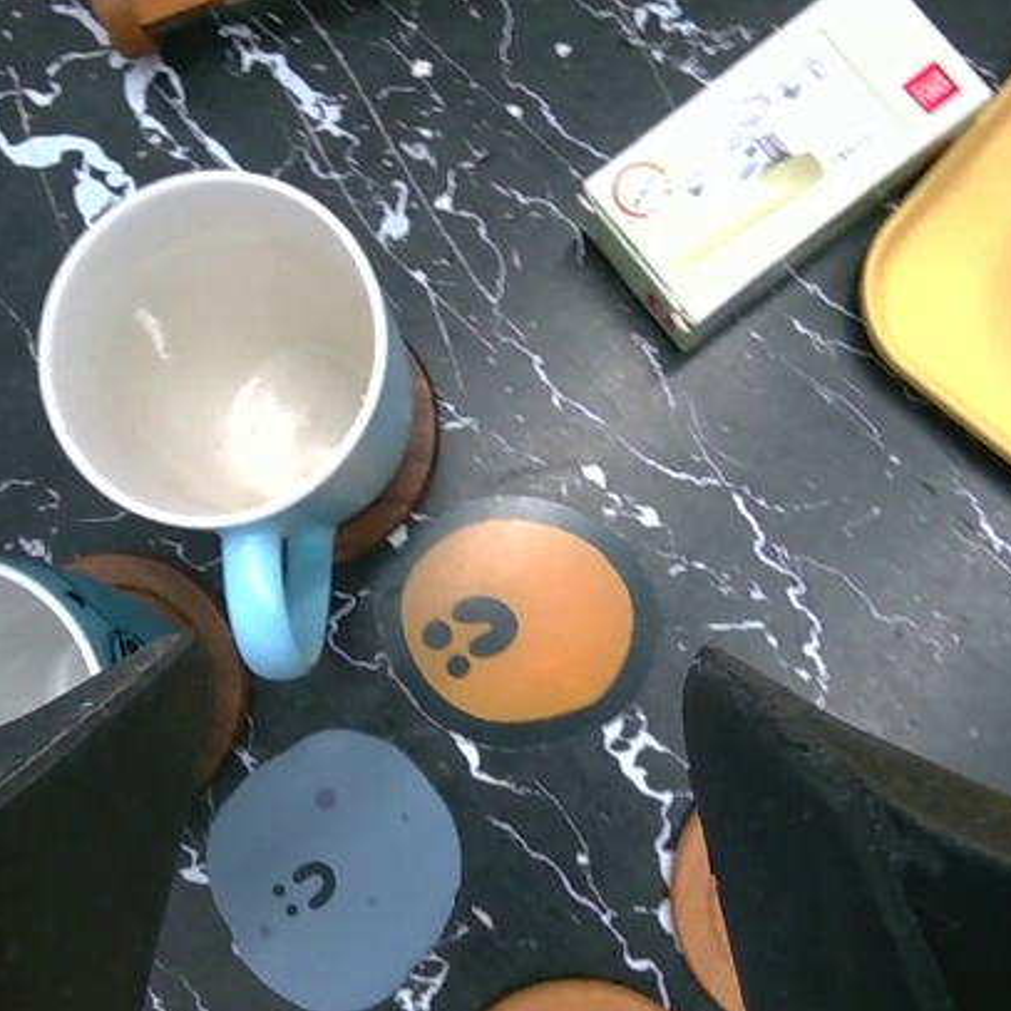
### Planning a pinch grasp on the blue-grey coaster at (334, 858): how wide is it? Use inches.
3.3

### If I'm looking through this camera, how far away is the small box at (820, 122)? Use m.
0.284

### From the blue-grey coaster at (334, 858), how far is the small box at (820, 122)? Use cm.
27.1

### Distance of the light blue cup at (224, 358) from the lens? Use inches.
11.7

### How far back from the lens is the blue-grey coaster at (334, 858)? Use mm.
316

